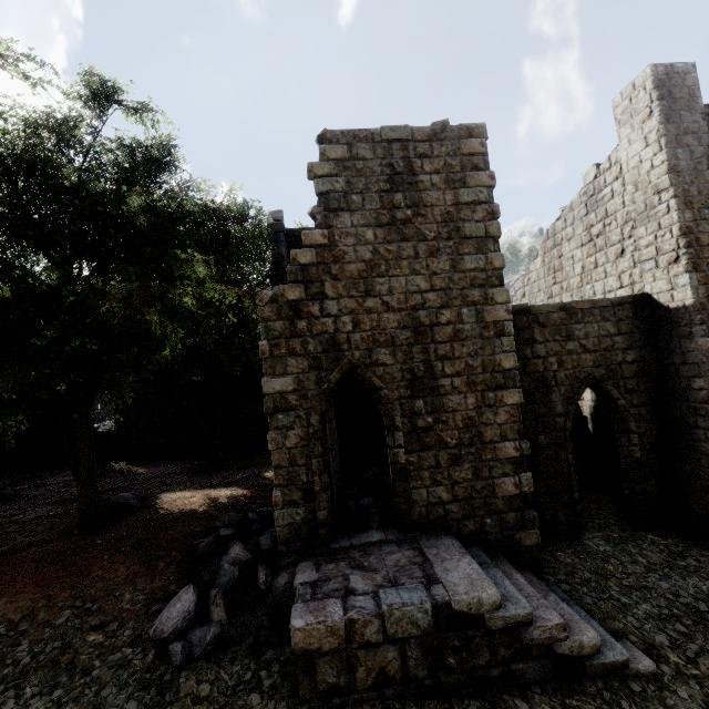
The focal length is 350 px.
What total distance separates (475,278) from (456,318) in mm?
1106

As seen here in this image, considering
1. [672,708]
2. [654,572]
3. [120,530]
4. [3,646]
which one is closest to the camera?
[672,708]

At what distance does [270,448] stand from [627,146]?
42.5ft

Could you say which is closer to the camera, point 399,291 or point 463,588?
point 463,588

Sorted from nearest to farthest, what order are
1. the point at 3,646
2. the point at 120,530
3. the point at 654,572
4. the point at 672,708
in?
the point at 672,708, the point at 3,646, the point at 654,572, the point at 120,530

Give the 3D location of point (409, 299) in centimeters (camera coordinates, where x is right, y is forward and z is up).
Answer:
(131, 847, 131)

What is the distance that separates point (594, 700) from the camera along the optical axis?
5.58 metres

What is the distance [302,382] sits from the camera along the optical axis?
8.12 metres

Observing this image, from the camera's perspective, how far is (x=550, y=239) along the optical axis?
1468cm

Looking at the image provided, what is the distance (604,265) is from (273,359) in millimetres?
11508

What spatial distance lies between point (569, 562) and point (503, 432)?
356cm

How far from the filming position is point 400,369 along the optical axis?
8.34 metres

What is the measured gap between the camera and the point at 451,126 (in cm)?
884

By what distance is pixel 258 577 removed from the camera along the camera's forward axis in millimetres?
7332

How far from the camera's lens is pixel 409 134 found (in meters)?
8.70

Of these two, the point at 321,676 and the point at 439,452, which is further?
the point at 439,452

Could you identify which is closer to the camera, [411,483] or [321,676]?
[321,676]

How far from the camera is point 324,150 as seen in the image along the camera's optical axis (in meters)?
8.45

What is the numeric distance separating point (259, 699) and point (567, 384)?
9.75 m

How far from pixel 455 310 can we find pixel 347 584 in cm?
623

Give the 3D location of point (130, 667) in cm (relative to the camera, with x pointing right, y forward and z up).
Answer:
(-386, 610, -539)

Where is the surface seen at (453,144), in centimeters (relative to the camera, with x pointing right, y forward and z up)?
(247, 882, 522)

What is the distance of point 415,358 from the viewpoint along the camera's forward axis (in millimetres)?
8391
